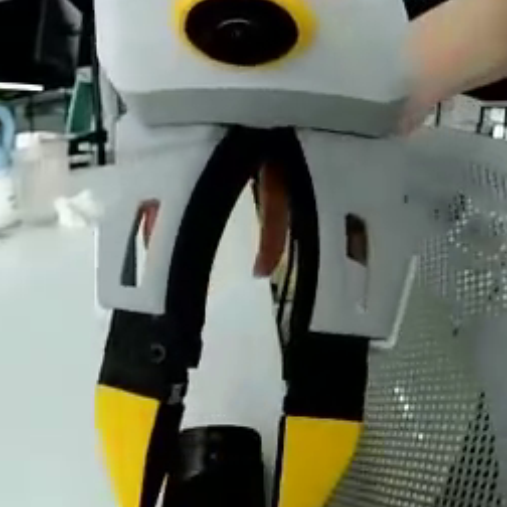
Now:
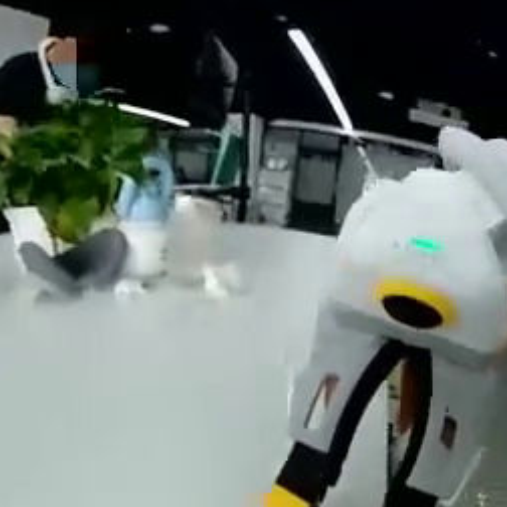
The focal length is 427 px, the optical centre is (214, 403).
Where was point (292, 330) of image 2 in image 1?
hidden
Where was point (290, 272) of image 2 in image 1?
hidden
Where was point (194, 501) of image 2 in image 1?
[61, 432]
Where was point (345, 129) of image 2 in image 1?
hidden
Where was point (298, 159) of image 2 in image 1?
hidden
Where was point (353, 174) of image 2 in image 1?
hidden
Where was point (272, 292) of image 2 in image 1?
hidden
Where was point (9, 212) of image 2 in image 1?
out of view
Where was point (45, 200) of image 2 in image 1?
out of view
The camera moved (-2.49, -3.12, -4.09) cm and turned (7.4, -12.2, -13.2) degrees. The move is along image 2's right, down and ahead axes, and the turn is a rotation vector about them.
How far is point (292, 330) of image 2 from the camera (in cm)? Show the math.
Match in image 1: hidden, so can't triangulate
Depth by eye ≈ 52.2 cm
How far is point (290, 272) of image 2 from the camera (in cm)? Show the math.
Match in image 1: hidden, so can't triangulate
Depth by eye ≈ 82.0 cm
